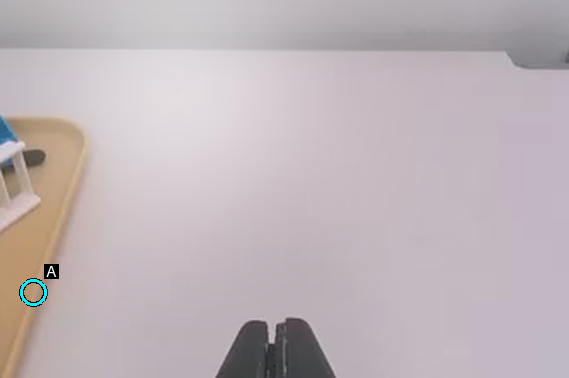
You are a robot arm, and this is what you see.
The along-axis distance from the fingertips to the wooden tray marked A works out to 0.187 m.
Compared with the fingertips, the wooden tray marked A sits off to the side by 0.116 m to the left.
